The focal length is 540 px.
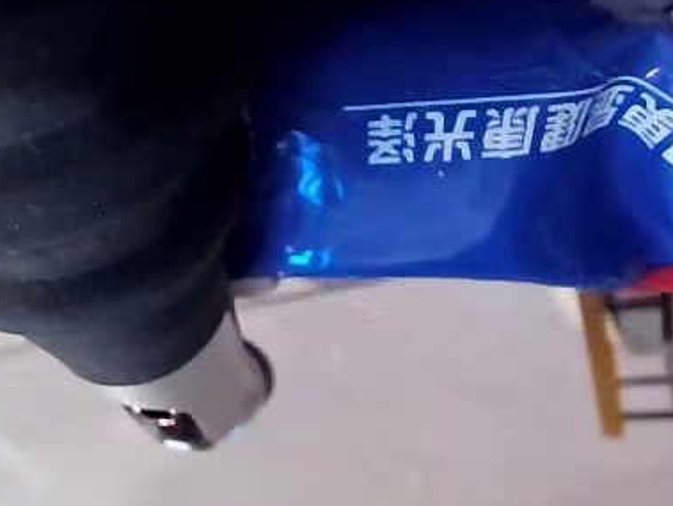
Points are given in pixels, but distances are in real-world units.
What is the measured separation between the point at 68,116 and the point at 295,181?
0.144 ft

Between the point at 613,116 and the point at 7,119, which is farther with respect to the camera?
the point at 613,116

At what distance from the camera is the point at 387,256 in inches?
3.96

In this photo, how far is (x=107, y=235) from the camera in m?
0.070

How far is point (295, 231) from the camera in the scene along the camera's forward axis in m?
0.098

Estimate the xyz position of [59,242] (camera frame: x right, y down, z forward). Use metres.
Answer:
(-0.036, -0.001, 0.067)

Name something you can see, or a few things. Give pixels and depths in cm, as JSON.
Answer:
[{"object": "blue tube", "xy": [540, 192], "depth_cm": 9.6}]

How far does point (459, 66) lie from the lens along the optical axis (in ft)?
0.296

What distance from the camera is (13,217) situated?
0.064 m

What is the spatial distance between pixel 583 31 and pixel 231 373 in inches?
3.41

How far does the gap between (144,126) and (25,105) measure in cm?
1.4

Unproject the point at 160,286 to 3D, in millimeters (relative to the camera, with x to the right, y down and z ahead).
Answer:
(-27, 5, 80)

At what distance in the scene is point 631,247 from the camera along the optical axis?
10.0 cm

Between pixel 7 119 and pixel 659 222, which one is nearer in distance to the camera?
pixel 7 119

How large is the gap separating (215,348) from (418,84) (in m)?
0.060

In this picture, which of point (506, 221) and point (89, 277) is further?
point (506, 221)

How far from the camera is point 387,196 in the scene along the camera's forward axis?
0.317 feet

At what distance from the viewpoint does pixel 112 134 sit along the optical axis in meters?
0.061
